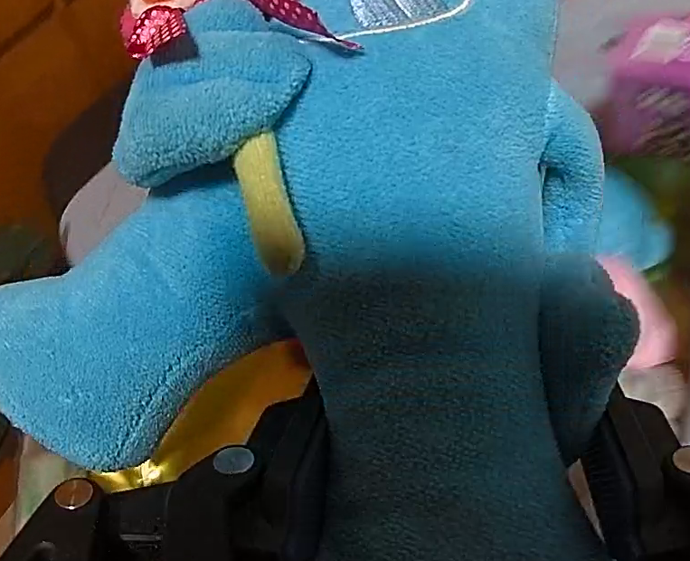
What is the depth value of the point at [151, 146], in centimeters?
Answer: 9.1 cm
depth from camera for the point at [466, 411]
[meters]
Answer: 0.080 m
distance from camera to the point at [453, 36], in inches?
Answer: 3.7 in
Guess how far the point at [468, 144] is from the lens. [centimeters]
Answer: 8.9 cm
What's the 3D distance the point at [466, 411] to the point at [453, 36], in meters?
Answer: 0.067 m
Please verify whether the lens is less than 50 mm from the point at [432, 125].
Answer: no
